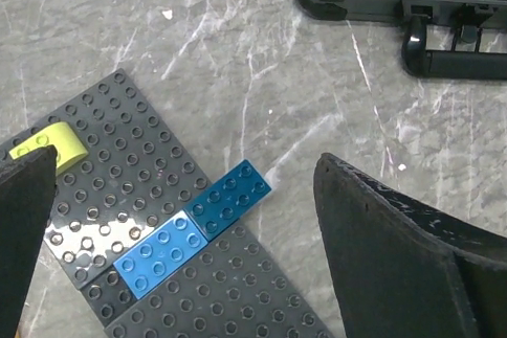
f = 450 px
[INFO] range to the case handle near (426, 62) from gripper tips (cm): 35
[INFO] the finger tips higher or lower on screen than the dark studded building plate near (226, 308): higher
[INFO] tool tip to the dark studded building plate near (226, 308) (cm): 22
